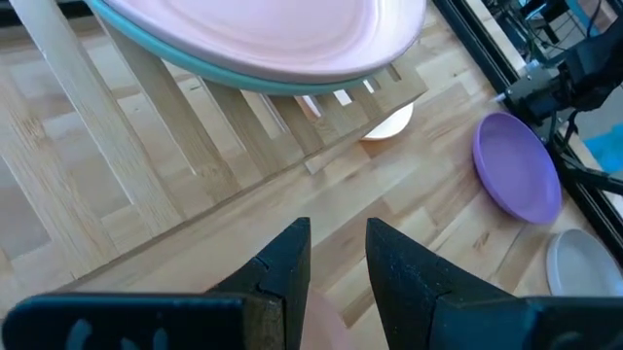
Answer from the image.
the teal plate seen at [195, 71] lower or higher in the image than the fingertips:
higher
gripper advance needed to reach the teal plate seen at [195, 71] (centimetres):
4
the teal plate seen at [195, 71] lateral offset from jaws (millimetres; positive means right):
-60
